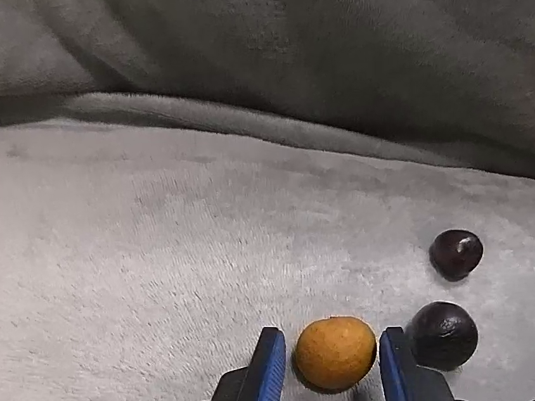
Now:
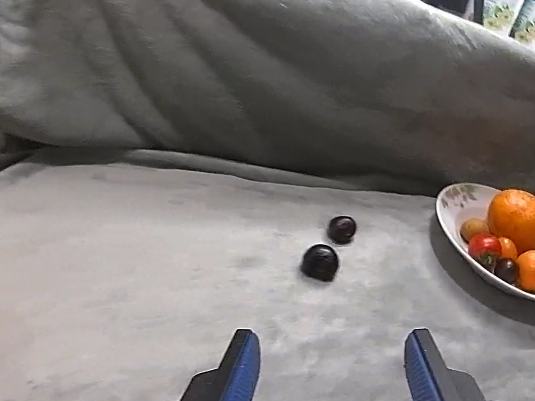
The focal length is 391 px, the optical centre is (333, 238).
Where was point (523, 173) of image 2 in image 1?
out of view
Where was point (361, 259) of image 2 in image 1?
[490, 310]
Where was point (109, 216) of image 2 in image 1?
[24, 243]
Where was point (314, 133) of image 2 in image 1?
[406, 73]
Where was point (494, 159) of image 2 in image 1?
out of view
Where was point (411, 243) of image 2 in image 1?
out of view
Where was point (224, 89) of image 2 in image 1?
out of view
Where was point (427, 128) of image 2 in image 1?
out of view
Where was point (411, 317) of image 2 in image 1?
out of view
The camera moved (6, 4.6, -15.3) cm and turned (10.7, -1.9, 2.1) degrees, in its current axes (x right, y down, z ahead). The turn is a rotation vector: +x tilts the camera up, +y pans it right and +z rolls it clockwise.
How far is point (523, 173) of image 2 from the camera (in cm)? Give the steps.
Same point in image 1: out of view, so can't triangulate
Depth: about 44.0 cm
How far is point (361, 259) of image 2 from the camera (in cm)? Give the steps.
Same point in image 1: (490, 310)
Lens distortion: too large to triangulate
Depth: about 31.6 cm
